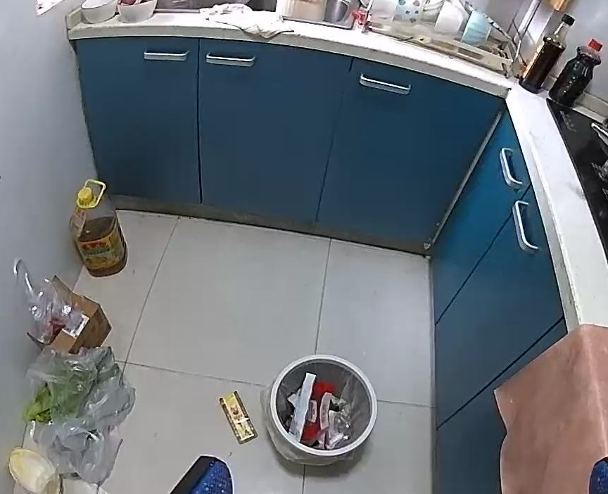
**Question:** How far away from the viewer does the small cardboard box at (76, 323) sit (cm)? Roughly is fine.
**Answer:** The depth is 112 cm.

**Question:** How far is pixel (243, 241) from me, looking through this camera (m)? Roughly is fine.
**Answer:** Pixel (243, 241) sits about 1.55 m away.

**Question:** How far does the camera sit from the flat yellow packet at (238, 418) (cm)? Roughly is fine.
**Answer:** 112 cm from the camera.

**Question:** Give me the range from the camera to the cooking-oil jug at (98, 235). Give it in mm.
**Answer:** Roughly 1286 mm from the viewpoint.

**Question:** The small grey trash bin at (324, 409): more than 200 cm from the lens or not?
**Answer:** no

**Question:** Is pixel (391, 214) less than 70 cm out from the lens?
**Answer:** no

